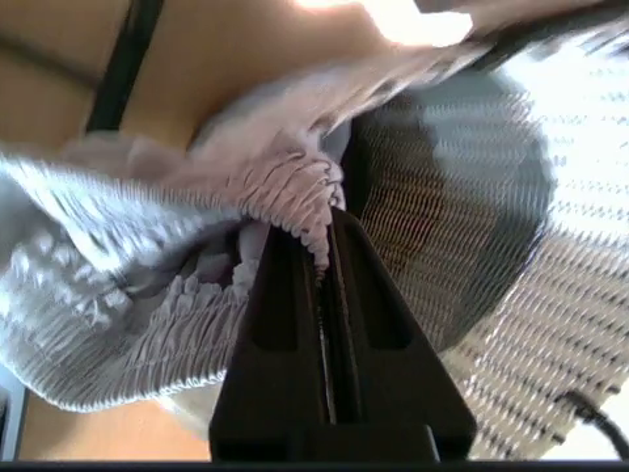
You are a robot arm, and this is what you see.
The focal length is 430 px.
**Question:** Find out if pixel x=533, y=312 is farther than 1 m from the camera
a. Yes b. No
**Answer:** b.

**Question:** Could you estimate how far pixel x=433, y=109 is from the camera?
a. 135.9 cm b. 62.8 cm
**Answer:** b.

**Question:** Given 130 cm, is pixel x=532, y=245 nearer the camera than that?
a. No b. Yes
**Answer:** b.

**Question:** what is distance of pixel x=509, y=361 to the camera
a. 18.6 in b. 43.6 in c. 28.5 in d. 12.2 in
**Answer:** a.

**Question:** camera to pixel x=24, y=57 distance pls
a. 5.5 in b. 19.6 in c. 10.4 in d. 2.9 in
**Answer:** b.

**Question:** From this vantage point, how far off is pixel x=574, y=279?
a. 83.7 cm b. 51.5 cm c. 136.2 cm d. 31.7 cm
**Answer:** b.

